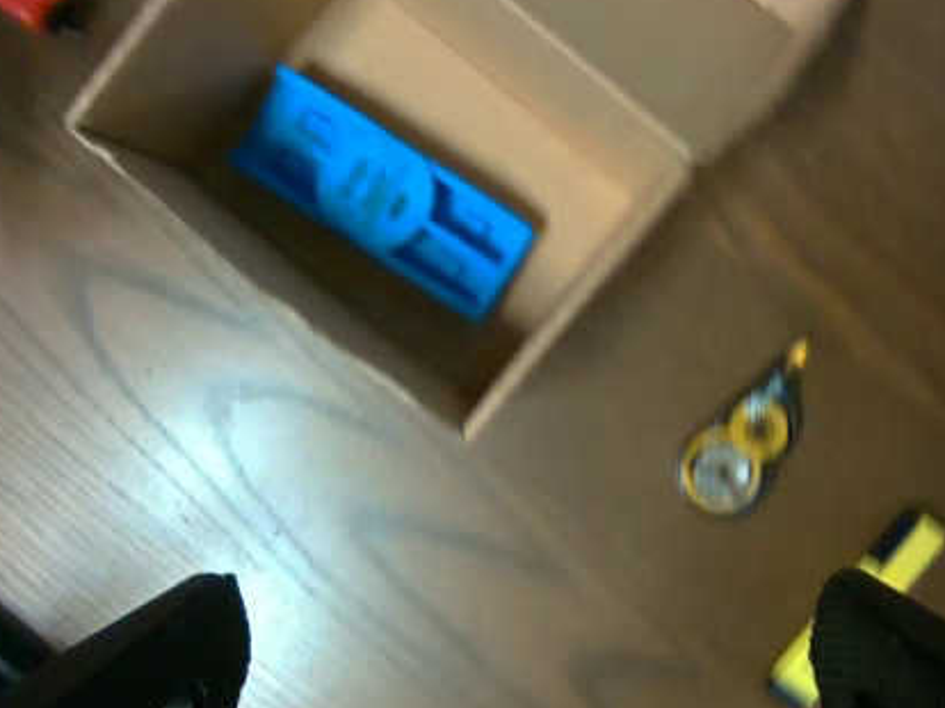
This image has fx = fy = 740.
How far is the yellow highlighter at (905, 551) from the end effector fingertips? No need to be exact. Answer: Approximately 34 cm.
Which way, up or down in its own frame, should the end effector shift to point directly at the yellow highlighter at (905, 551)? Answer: Down.
